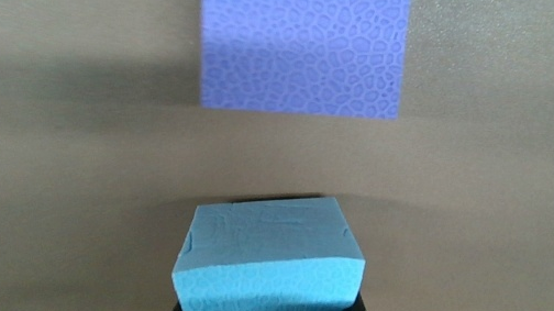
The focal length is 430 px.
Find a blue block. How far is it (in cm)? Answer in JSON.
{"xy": [269, 271], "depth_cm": 12.7}
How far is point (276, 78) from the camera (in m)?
0.120
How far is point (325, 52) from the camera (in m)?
0.119
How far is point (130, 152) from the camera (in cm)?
18.4
